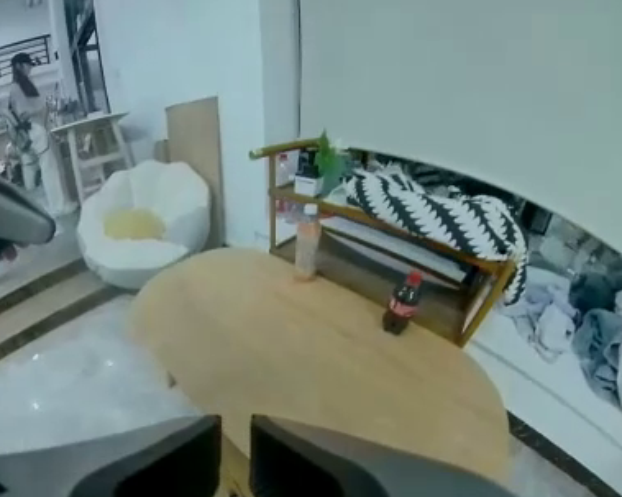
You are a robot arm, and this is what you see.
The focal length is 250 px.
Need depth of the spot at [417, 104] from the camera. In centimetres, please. 90.0 cm
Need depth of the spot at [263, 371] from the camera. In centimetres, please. 46.0 cm
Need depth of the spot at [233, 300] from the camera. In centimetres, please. 63.7 cm
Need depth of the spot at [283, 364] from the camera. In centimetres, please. 48.3 cm
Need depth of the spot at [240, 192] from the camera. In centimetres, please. 136.2 cm
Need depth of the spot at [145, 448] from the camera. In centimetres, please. 5.0 cm
